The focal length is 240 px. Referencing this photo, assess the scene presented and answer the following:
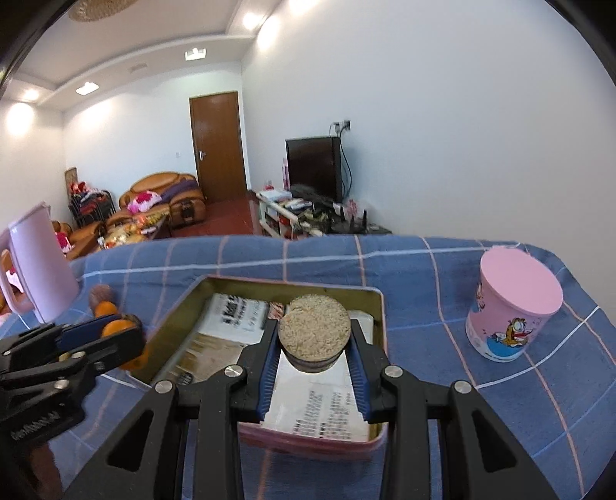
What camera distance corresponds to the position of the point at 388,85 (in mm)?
959

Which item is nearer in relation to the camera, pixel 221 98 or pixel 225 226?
pixel 225 226

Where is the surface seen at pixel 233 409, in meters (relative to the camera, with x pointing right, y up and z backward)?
(-0.024, -0.045, -0.061)

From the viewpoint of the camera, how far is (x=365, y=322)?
24.1 centimetres

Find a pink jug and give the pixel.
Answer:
[39,265]

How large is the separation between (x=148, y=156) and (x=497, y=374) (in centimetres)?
464.3

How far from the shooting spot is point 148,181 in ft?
9.98

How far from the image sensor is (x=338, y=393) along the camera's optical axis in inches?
6.94

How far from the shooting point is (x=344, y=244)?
0.953 feet

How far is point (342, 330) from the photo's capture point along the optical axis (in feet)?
0.33

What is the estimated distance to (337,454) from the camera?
11.4cm

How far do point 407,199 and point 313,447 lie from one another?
1255 millimetres

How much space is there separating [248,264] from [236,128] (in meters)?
4.41

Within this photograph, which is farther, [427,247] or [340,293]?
[427,247]

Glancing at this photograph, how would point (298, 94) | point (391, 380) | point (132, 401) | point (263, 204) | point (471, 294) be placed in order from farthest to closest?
point (263, 204), point (298, 94), point (471, 294), point (132, 401), point (391, 380)

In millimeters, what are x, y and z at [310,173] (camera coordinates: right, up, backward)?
(-1, 702, -1727)

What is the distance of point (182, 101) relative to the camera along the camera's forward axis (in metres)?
2.98

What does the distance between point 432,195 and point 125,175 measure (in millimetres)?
4480
